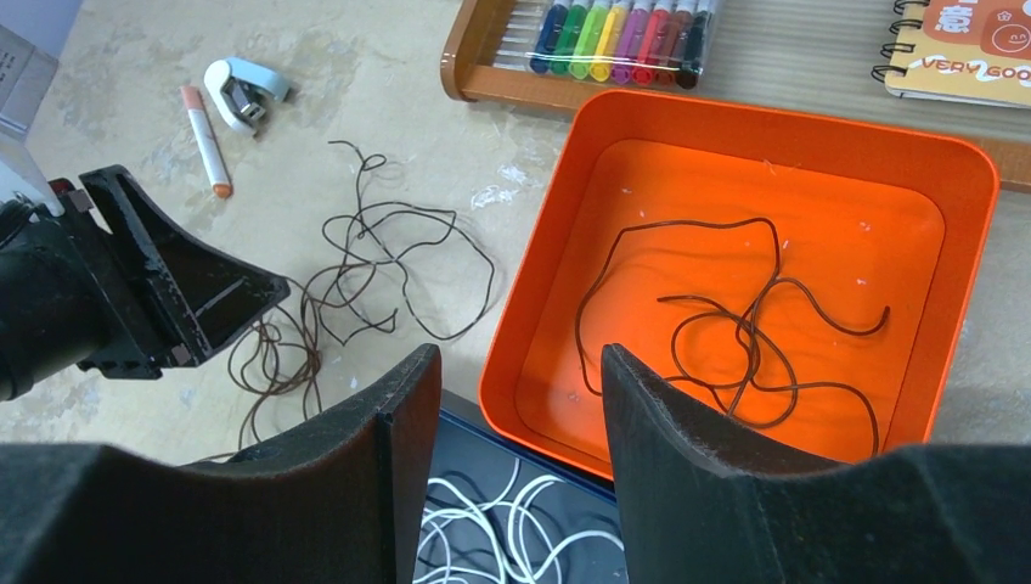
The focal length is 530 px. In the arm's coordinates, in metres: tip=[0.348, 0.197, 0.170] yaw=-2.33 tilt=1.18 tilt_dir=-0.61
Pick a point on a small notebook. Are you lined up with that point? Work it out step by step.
Small notebook: pixel (957, 54)
Going straight down, the gripper lands at: (618, 397)
Gap right in the image ≈ 0.174 m
Gap up in the image ≈ 0.150 m
Image right, in the arm's axes = (cos(yaw), sin(yaw)) = (cos(-2.33), sin(-2.33)) = (-0.688, -0.725)
Image up, in the arm's axes = (-sin(yaw), cos(yaw)) = (0.725, -0.688)
Move = gap right × image right + gap up × image up = 0.174 × (-0.688, -0.725) + 0.150 × (0.725, -0.688) = (-0.011, -0.229) m
New position = tip + move = (0.348, 0.197) + (-0.011, -0.229) = (0.337, -0.032) m
Length of the move = √((-0.011)² + (-0.229)²) = 0.229 m
Lined up (within 0.02 m)? 0.229 ≥ 0.02, so no
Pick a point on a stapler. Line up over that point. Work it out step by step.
Stapler: pixel (241, 82)
Going straight down, the gripper lands at: (618, 397)
Gap right in the image ≈ -0.285 m
Gap up in the image ≈ 0.256 m
Image right, in the arm's axes = (cos(yaw), sin(yaw)) = (cos(-2.33), sin(-2.33)) = (-0.688, -0.725)
Image up, in the arm's axes = (-sin(yaw), cos(yaw)) = (0.725, -0.688)
Move = gap right × image right + gap up × image up = -0.285 × (-0.688, -0.725) + 0.256 × (0.725, -0.688) = (0.382, 0.030) m
New position = tip + move = (0.348, 0.197) + (0.382, 0.030) = (0.730, 0.227) m
Length of the move = √(0.382² + 0.030²) = 0.383 m
Lined up before the move (within 0.02 m)? 0.383 ≥ 0.02, so no
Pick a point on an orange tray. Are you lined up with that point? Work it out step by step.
Orange tray: pixel (874, 195)
Going straight down, the gripper lands at: (618, 397)
Gap right in the image ≈ 0.138 m
Gap up in the image ≈ 0.097 m
Image right, in the arm's axes = (cos(yaw), sin(yaw)) = (cos(-2.33), sin(-2.33)) = (-0.688, -0.725)
Image up, in the arm's axes = (-sin(yaw), cos(yaw)) = (0.725, -0.688)
Move = gap right × image right + gap up × image up = 0.138 × (-0.688, -0.725) + 0.097 × (0.725, -0.688) = (-0.025, -0.167) m
New position = tip + move = (0.348, 0.197) + (-0.025, -0.167) = (0.323, 0.030) m
Length of the move = √((-0.025)² + (-0.167)²) = 0.169 m
Lined up (within 0.02 m)? 0.169 ≥ 0.02, so no
